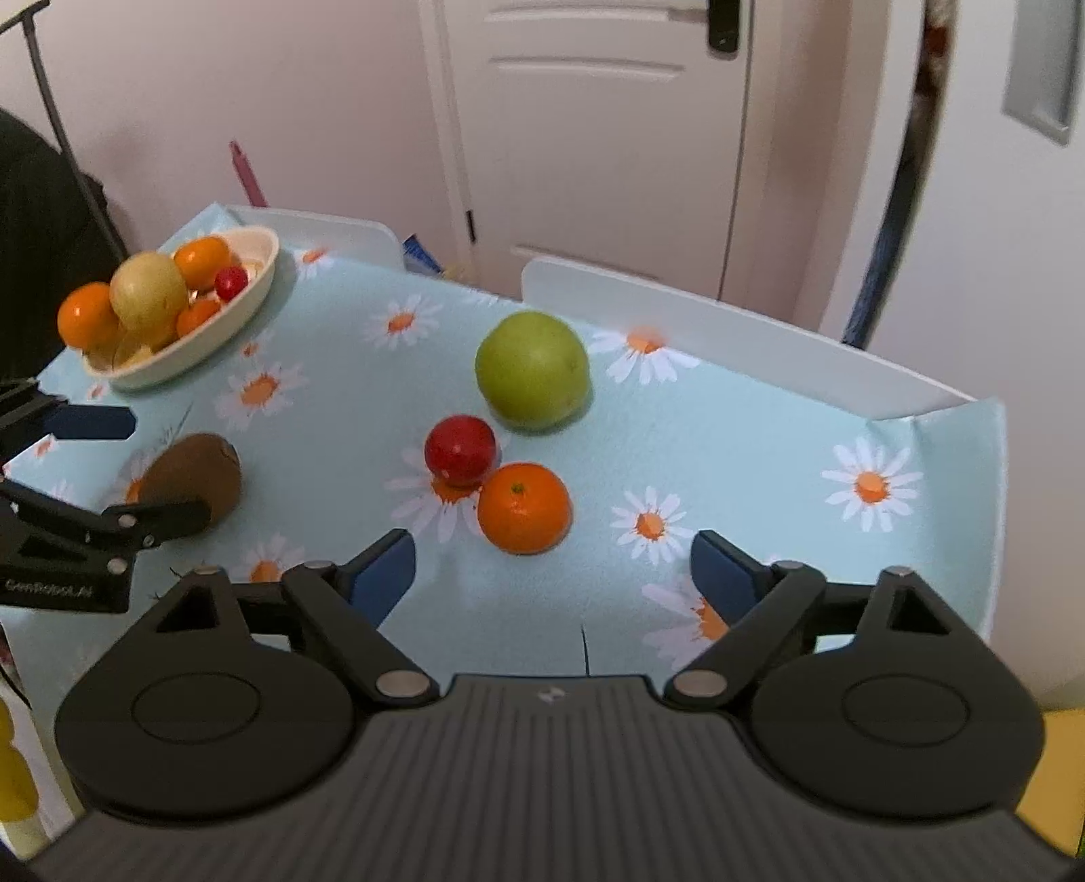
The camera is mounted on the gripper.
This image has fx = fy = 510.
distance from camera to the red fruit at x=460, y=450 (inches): 8.4
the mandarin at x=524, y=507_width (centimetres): 3.7
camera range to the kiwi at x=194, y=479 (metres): 0.198
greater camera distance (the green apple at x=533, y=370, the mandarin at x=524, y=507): green apple
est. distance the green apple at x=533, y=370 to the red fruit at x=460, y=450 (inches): 1.8
